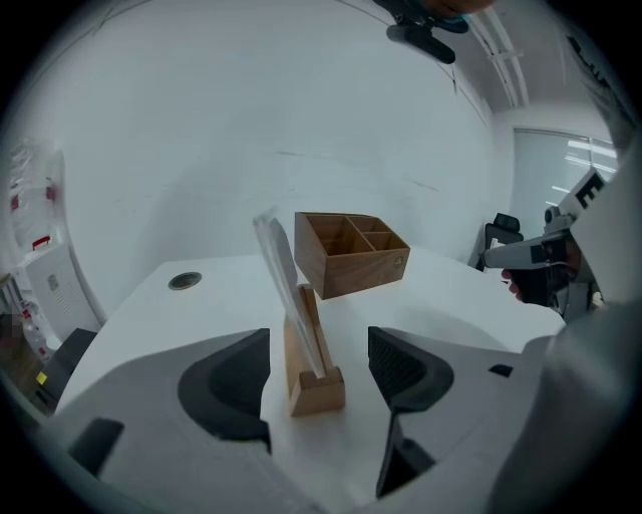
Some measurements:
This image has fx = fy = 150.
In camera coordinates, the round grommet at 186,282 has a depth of 0.221 metres.
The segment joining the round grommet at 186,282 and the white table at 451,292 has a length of 0.531 metres.
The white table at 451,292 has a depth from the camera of 0.264 metres.
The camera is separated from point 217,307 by 0.184 metres.
